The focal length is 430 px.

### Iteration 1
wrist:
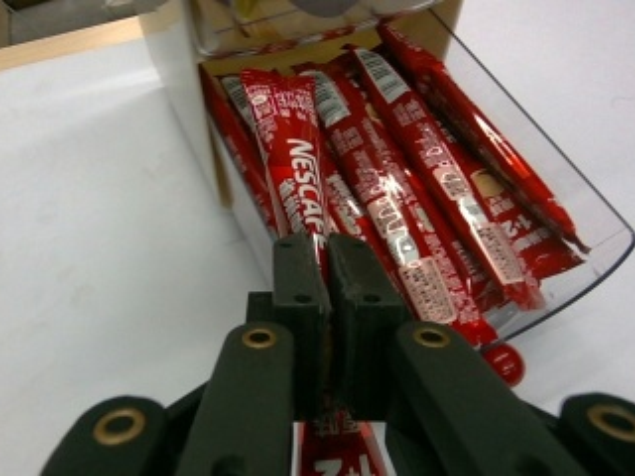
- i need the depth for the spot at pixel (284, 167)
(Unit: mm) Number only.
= 127
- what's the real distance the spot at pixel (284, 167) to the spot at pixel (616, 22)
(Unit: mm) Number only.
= 382

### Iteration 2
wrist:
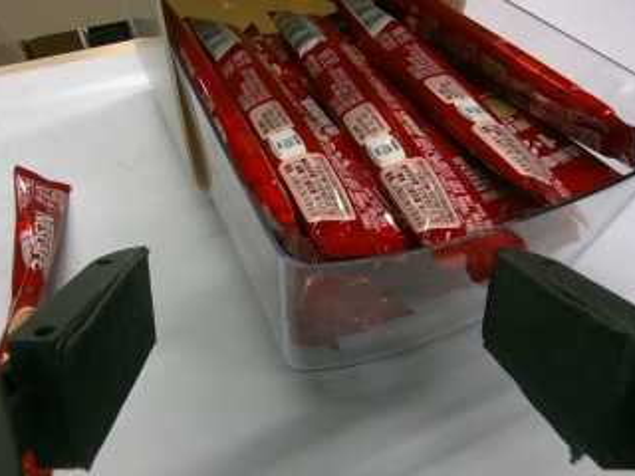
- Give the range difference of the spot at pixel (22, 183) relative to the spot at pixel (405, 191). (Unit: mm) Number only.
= 62
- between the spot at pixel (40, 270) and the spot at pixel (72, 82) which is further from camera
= spot at pixel (72, 82)
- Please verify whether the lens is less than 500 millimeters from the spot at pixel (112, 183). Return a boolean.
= True
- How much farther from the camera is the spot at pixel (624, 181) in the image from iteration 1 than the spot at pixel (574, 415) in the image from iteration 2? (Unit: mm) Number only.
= 188
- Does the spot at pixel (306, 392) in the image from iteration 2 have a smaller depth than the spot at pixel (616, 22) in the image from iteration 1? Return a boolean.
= True
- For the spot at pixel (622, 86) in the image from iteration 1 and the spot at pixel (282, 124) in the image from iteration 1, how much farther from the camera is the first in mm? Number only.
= 179
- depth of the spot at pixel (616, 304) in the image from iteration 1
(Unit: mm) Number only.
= 216
